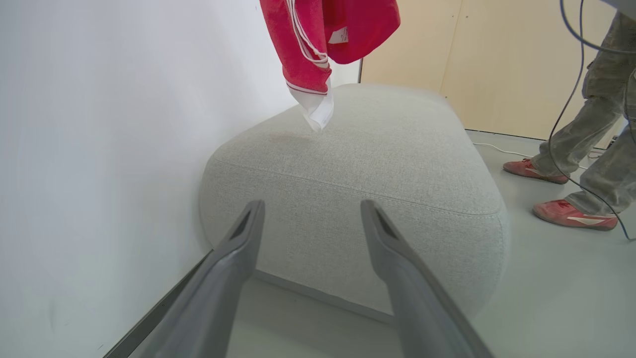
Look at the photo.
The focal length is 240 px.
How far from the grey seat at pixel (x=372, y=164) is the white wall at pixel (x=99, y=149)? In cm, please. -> approx 41.1 centimetres
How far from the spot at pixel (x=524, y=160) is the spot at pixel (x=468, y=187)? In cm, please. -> approx 112.0 centimetres
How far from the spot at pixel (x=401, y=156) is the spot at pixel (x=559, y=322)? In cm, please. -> approx 57.4 centimetres
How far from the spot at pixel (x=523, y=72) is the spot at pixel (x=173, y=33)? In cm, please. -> approx 187.7 centimetres
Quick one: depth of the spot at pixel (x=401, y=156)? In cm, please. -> Roughly 41.1 centimetres from the viewpoint.
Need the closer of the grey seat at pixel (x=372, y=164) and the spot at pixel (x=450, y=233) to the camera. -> Looks like the spot at pixel (x=450, y=233).
